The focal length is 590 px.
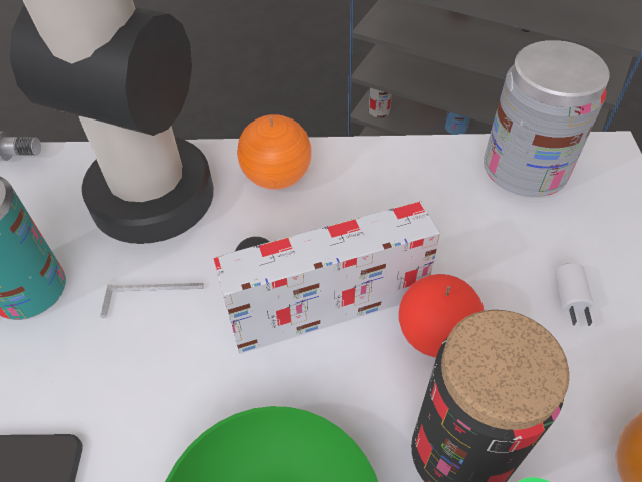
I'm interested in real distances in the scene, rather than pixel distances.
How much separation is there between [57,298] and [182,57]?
0.778 ft

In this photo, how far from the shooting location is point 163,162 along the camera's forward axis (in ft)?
1.759

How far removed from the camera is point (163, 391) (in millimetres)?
477

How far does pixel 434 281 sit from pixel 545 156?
18.1 cm

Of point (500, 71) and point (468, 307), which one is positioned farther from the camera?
point (500, 71)

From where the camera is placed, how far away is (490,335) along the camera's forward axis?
33.2 centimetres

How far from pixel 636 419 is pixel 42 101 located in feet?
1.646

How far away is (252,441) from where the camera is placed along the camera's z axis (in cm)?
43.3

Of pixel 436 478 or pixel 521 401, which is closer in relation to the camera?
pixel 521 401

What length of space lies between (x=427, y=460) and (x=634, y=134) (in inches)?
75.14

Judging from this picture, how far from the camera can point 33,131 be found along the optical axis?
2.015m

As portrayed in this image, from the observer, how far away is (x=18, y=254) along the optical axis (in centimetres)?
46.5

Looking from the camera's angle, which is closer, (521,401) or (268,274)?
(521,401)

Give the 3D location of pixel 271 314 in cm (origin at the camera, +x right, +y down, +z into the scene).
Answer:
(-3.9, 5.8, 46.4)

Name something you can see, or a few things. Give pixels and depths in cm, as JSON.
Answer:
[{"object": "plug", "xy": [574, 291], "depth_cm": 50.3}, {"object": "hex key", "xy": [142, 288], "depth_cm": 53.3}, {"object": "bolt", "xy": [18, 146], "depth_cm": 62.6}, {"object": "box", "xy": [325, 275], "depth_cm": 44.8}]

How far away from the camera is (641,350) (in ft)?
1.617

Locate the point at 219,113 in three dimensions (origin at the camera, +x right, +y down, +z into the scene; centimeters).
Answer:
(-35.3, -44.0, 205.6)

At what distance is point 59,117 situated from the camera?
2.055 meters
